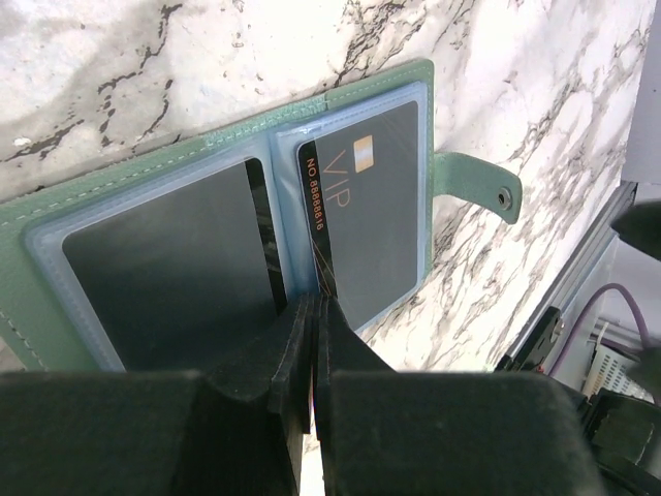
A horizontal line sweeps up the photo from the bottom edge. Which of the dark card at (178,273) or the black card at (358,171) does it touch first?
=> The dark card
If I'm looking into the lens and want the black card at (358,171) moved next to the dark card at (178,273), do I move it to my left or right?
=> Right
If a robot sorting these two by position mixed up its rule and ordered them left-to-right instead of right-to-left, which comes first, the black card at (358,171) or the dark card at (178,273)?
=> The dark card
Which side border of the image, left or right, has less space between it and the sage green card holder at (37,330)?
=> Left
